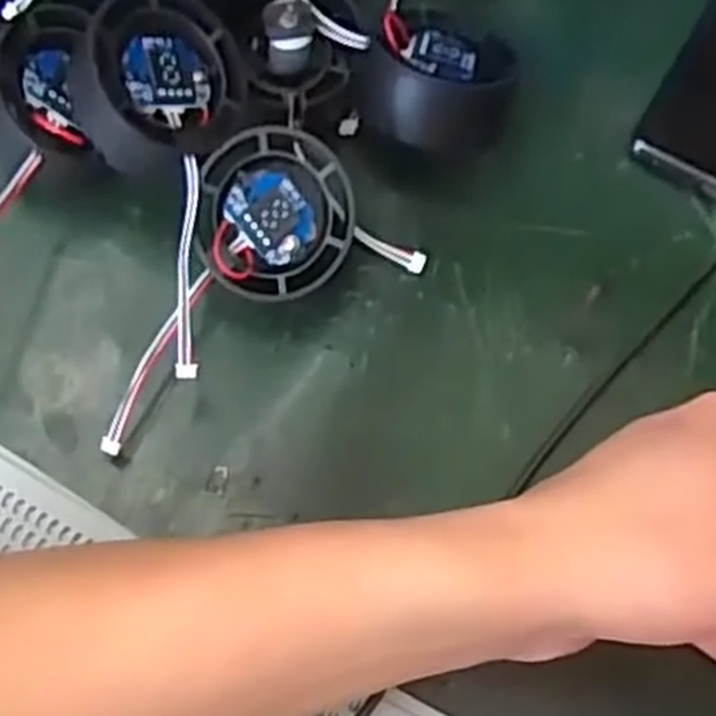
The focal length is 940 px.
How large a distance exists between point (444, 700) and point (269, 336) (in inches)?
5.45

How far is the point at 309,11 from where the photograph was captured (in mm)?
353

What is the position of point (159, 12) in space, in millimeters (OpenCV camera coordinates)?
(-64, -107, 322)

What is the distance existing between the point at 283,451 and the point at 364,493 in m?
0.03

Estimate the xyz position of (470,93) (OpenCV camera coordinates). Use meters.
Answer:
(0.036, -0.085, 0.347)

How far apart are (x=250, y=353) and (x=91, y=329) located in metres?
0.06

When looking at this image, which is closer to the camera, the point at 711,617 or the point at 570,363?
the point at 711,617

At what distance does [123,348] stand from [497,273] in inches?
5.33

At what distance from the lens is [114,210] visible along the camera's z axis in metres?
0.35

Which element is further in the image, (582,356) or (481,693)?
(582,356)

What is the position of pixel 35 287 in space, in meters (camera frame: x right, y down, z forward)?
(-0.114, -0.025, 0.334)

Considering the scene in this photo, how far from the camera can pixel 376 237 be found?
35.4 cm

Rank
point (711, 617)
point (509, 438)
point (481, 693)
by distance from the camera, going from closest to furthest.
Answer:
1. point (711, 617)
2. point (481, 693)
3. point (509, 438)

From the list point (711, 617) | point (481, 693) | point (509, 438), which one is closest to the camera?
point (711, 617)

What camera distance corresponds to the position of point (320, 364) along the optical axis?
1.100 feet

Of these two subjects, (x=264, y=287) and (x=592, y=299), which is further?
(x=592, y=299)

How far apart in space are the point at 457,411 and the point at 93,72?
159 millimetres

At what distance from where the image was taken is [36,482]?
309 millimetres

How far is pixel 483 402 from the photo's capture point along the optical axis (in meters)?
0.34

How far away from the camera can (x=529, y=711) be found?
0.996 feet

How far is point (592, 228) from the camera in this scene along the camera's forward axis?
373 mm

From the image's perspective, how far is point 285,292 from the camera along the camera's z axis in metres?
0.33

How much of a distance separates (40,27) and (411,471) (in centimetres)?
19.3
